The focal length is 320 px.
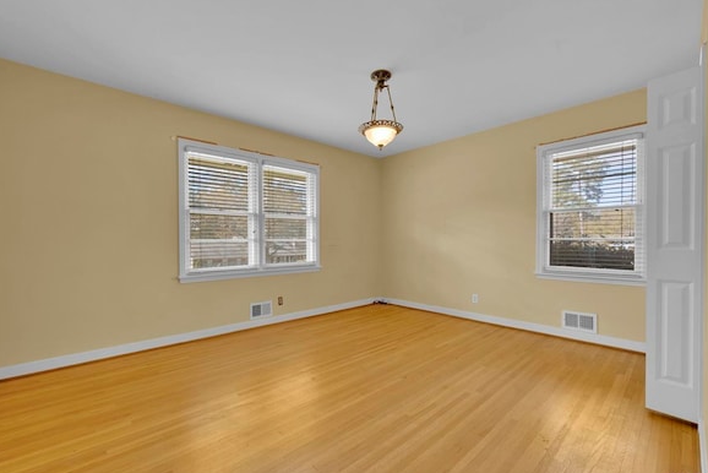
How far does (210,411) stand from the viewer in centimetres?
223

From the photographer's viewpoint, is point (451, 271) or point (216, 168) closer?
point (216, 168)

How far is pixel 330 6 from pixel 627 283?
3.98m

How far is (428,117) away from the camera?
414cm

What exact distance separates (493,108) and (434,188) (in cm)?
164

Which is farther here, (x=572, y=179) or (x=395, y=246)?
(x=395, y=246)

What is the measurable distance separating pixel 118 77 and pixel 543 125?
482 centimetres

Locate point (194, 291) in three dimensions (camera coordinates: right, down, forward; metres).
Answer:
(-1.95, 0.67, 3.85)

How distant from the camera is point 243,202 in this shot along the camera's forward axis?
4301 mm

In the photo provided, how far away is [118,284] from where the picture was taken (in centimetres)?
331

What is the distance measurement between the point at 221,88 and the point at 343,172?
8.38ft

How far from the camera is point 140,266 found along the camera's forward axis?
346 cm

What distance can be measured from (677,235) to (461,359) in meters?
1.95

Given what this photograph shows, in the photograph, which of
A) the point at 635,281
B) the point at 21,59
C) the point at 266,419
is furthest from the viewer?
the point at 635,281

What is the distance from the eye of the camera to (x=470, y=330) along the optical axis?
424 cm

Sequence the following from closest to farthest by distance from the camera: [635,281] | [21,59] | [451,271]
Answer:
[21,59]
[635,281]
[451,271]

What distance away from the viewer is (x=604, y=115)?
368cm

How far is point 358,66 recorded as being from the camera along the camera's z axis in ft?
9.62

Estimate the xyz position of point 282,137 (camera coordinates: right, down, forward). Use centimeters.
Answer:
(-106, -145, 472)

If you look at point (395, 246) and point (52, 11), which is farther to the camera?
point (395, 246)

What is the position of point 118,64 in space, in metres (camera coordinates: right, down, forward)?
(-2.13, -1.55, 2.86)

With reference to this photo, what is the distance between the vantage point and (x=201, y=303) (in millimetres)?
3899

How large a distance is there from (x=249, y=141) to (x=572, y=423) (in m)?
4.42
